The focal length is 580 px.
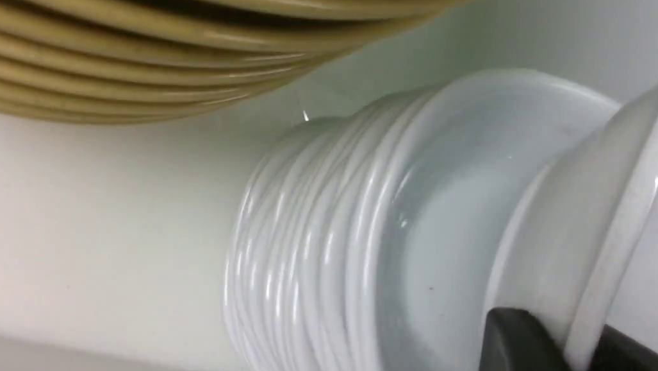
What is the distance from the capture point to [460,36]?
1.048 ft

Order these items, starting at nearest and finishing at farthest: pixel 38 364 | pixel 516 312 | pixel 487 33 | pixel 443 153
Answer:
pixel 516 312 < pixel 443 153 < pixel 38 364 < pixel 487 33

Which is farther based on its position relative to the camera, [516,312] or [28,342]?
[28,342]

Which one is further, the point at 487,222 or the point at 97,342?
the point at 97,342

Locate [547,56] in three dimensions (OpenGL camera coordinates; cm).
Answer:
(12.4, 7.3, -33.4)

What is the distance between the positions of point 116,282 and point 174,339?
0.120 feet

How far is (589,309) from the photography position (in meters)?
0.113

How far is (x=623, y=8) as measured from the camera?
1.145 feet

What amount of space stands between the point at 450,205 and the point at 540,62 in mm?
193

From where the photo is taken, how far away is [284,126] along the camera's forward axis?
0.282 meters

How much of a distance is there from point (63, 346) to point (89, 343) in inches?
0.40

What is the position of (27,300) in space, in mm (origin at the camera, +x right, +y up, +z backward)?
(-123, -47, -235)

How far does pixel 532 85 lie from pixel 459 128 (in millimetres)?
25

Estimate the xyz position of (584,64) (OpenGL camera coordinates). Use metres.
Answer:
(0.148, 0.070, -0.341)

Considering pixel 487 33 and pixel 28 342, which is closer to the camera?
pixel 28 342

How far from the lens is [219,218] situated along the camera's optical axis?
270mm

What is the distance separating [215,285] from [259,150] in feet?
0.220

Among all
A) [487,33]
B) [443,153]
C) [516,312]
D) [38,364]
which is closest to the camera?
[516,312]

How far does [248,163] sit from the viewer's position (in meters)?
0.275

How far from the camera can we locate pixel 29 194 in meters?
0.236

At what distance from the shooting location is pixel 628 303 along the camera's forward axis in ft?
0.627

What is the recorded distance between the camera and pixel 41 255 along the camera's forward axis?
0.780 feet

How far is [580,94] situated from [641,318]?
0.257 ft
